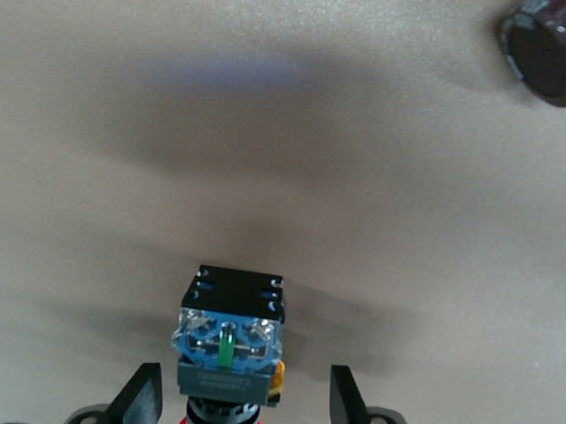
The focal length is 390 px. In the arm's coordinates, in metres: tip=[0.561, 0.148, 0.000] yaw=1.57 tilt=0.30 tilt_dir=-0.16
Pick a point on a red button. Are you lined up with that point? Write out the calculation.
Red button: at (228, 375)
Where the gripper would land: (248, 381)
Offset right in the picture ≈ -0.004 m
Offset up in the picture ≈ 0.024 m
Picture right, in the arm's axes = (cos(yaw), sin(yaw)) = (cos(1.57), sin(1.57)) = (0.001, 1.000)
Picture up, in the arm's axes = (-sin(yaw), cos(yaw)) = (-1.000, 0.001)
Move = offset right * picture right + offset up * picture up = -0.004 * (0.001, 1.000) + 0.024 * (-1.000, 0.001) = (-0.024, -0.004) m
New position = tip + move = (0.561, 0.148) + (-0.024, -0.004) = (0.537, 0.144) m
Length of the move = sqrt((-0.024)^2 + (-0.004)^2) = 0.024 m
Lined up (within 0.02 m)? 0.024 >= 0.02, so no
